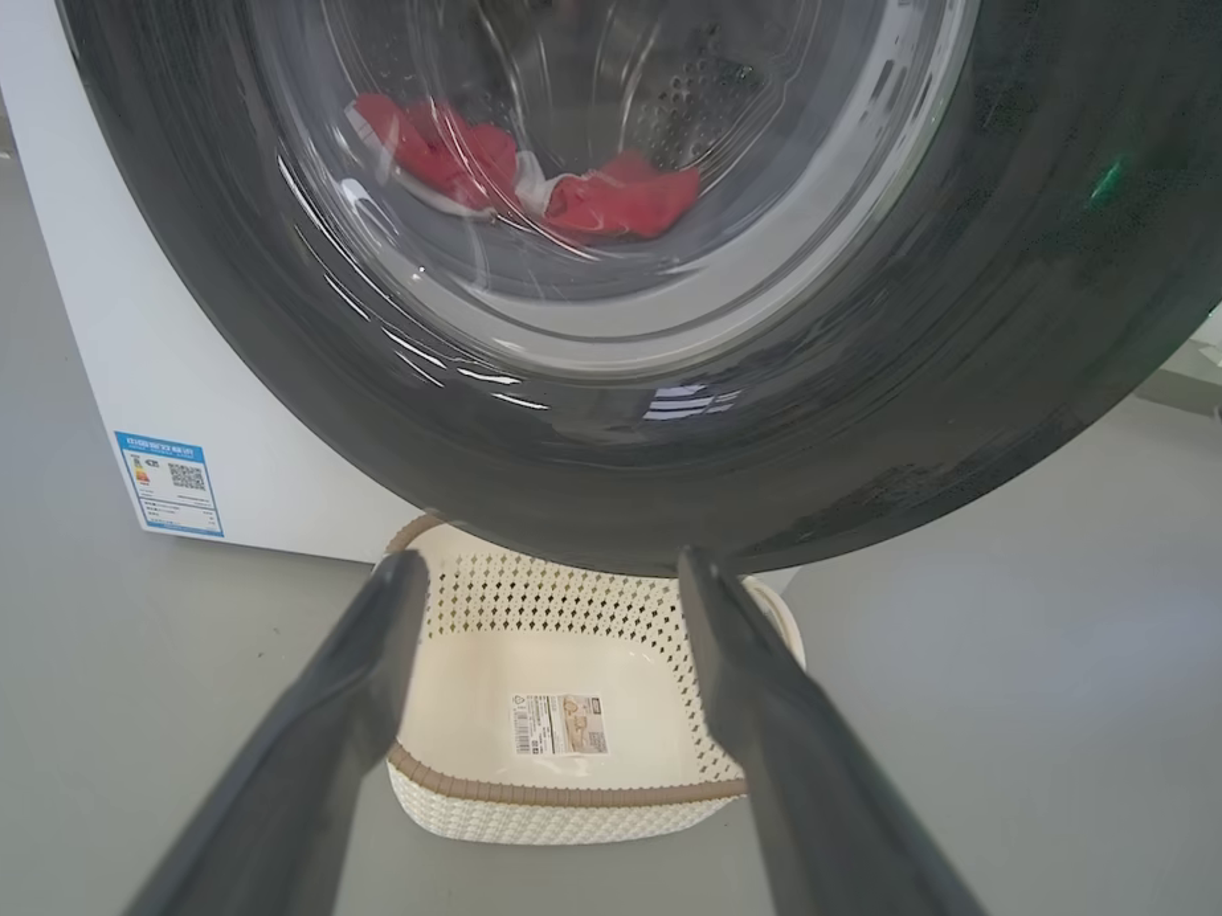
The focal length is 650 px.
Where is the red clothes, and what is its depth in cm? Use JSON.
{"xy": [618, 199], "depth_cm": 42.1}
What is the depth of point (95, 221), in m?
0.376
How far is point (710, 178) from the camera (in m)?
0.396
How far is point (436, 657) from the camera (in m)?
0.545
